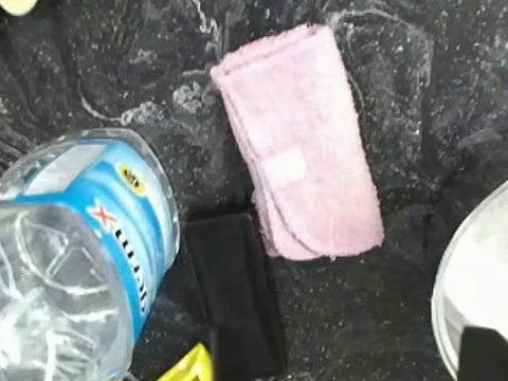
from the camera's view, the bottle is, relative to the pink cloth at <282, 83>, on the left.
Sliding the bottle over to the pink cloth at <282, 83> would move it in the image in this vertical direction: up.
